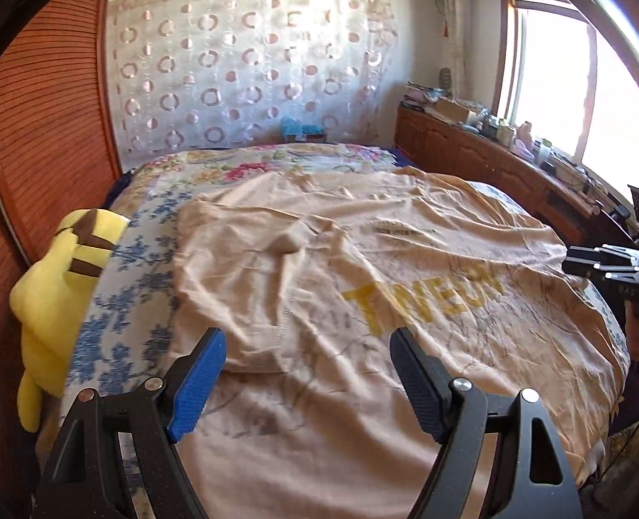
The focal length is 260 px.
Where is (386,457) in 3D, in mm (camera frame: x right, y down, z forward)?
(38, 106, 107)

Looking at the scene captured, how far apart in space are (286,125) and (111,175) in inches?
52.21

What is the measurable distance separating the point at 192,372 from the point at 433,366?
0.085m

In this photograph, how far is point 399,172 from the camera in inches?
16.57

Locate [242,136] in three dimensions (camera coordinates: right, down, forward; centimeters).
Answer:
(-57.7, -94.3, 176.7)

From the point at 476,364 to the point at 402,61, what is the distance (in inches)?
94.11

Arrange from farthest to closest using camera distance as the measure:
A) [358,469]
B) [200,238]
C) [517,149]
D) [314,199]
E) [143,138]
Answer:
[143,138] → [517,149] → [314,199] → [200,238] → [358,469]

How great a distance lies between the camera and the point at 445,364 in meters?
0.152

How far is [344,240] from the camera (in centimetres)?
25.1

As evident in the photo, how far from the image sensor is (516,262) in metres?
0.251

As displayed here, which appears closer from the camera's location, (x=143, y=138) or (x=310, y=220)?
(x=310, y=220)

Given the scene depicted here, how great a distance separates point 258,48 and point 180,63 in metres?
0.569

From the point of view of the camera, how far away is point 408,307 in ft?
0.642

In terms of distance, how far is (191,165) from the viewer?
1.028 meters

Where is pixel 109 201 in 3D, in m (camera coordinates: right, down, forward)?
(-0.844, -0.245, 0.775)

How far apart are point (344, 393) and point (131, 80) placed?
2188mm

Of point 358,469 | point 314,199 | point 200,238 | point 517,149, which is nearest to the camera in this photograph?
point 358,469

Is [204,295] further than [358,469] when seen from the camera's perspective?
Yes

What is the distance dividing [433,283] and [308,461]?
0.177 m

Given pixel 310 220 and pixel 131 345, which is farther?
pixel 310 220

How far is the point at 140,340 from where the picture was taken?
15.3 centimetres

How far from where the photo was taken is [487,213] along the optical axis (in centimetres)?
33.7

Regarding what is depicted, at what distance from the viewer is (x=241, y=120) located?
168.7 centimetres
